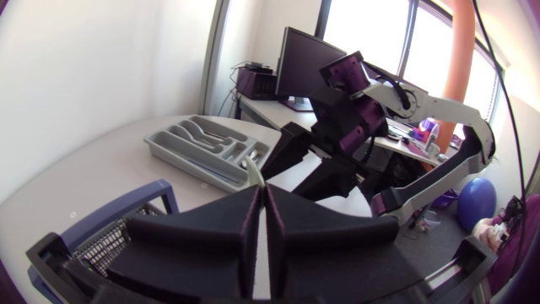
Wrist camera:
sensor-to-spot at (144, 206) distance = 0.25m
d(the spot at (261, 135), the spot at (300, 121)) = 0.40m
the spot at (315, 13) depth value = 1.71m
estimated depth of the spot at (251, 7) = 1.55m
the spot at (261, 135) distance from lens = 0.84m
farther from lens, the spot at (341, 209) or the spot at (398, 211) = the spot at (341, 209)
